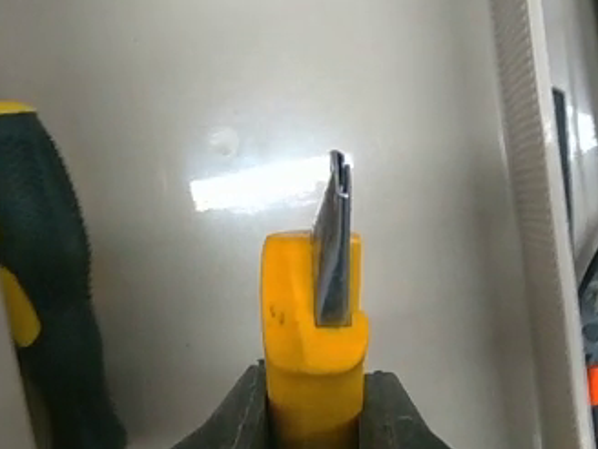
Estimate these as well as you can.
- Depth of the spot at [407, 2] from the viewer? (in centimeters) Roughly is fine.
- Roughly 20cm
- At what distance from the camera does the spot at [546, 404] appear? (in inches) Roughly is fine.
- Roughly 7in
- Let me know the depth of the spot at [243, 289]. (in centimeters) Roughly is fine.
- Roughly 20cm
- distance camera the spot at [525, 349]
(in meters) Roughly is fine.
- Roughly 0.20m
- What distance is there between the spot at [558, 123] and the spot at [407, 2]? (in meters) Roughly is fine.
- Roughly 0.14m
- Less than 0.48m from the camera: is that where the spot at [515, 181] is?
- Yes
